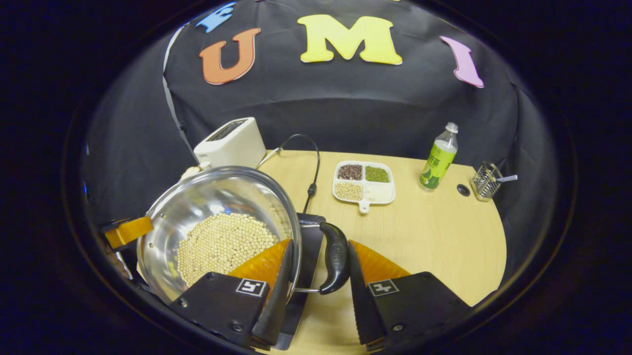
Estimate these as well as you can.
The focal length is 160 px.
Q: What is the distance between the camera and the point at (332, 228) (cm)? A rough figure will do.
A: 14 cm.
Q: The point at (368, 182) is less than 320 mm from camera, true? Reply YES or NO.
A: NO.
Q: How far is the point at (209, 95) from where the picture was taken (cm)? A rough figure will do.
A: 47 cm.
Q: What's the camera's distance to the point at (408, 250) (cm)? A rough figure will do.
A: 26 cm.
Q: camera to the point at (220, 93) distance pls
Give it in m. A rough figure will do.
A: 0.47 m.
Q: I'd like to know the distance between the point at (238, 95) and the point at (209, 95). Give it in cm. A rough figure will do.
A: 16 cm.
